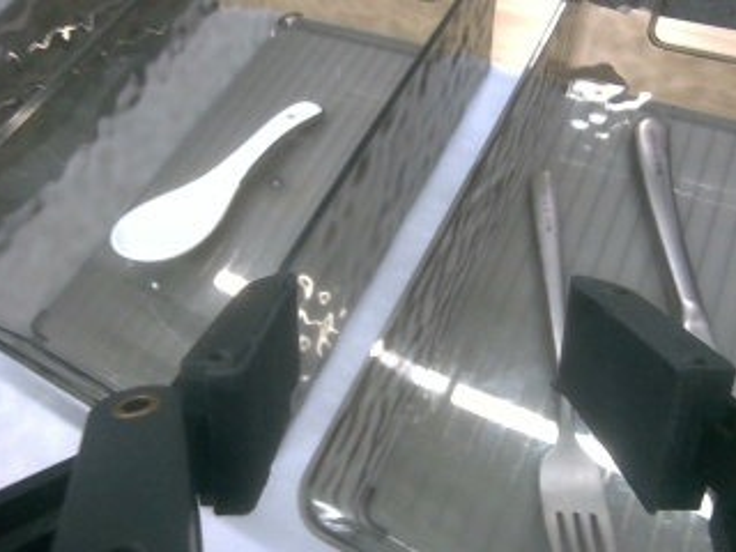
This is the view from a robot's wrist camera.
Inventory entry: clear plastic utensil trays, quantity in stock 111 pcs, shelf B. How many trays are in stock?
111 pcs
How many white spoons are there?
One white spoon
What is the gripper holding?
Nothing, it's open
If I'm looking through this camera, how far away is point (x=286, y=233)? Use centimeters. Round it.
26
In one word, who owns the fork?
Unknown
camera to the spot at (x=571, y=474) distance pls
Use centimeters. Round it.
19
